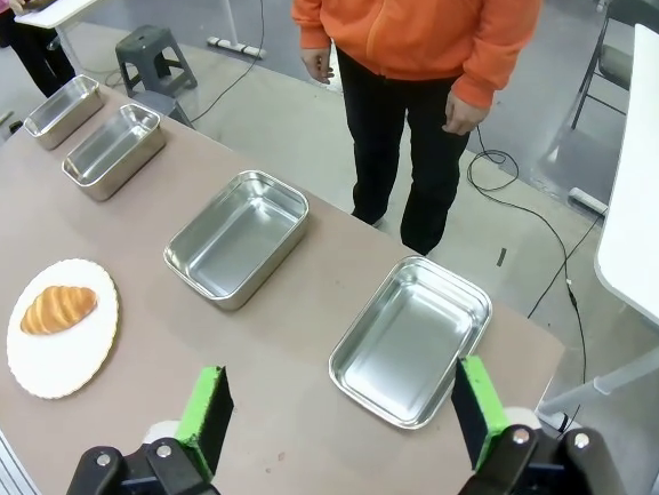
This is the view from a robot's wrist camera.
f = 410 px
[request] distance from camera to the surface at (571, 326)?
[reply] Roughly 1.35 m
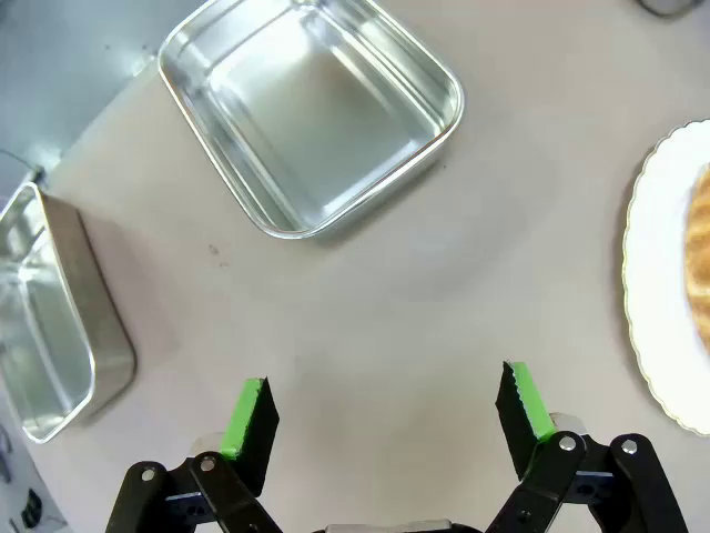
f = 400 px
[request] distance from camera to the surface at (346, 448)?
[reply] Roughly 0.23 m
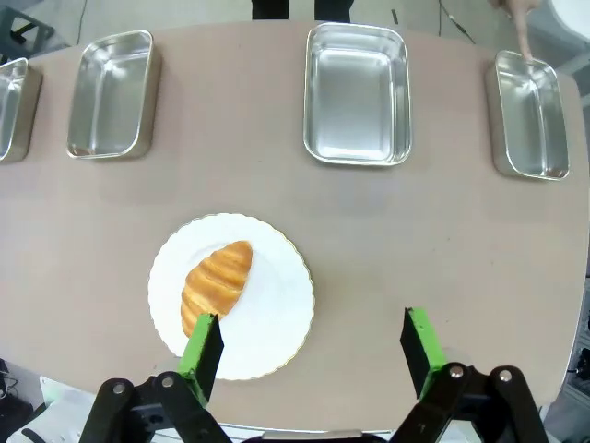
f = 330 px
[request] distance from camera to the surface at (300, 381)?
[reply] Roughly 0.43 m
